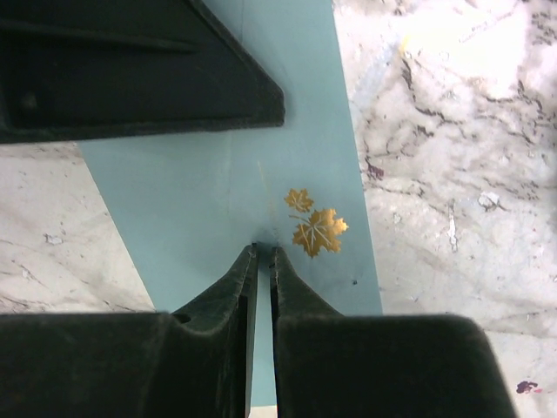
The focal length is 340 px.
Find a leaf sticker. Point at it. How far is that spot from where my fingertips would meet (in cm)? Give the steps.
Where the fingertips would meet: pixel (267, 256), depth: about 14.9 cm
Leaf sticker: pixel (297, 199), depth: about 13.9 cm
Forward = object depth - fingertip depth = 13.9 - 14.9 = -1.0 cm
Right of the fingertips: about 1.2 cm
Down from the fingertips: about -2.4 cm
Total distance = sqrt(forward^2 + right^2 + down^2) = sqrt((-1.0)^2 + 1.2^2 + (-2.4)^2) = 2.9 cm
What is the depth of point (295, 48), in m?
0.117
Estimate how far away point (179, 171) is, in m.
0.140
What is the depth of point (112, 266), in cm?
16.6
